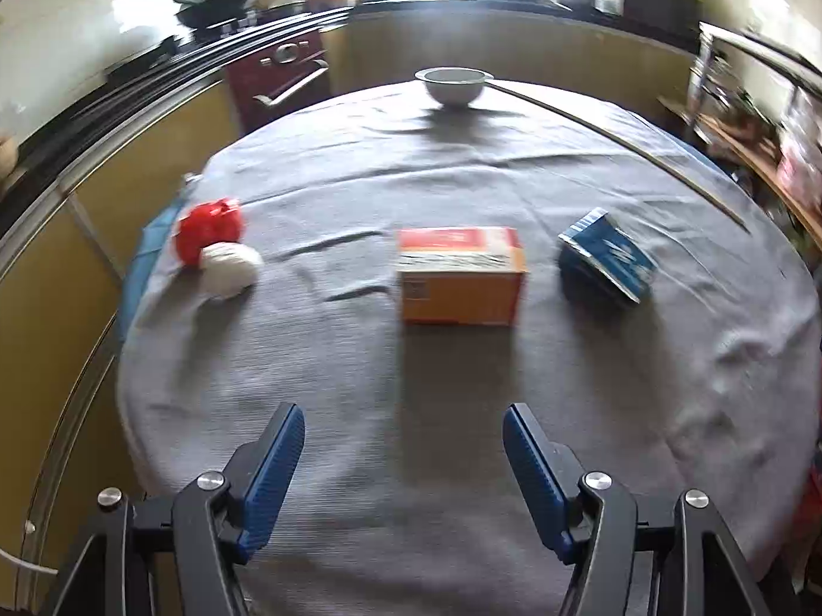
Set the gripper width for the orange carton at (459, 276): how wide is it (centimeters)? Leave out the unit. 8.1
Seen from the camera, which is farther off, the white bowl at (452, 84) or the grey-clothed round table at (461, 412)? white bowl
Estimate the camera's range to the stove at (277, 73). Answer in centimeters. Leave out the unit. 74.1
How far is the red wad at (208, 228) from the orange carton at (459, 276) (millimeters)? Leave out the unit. 241
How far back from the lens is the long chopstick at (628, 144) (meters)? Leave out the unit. 0.426
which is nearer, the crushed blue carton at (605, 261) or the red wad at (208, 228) crushed blue carton
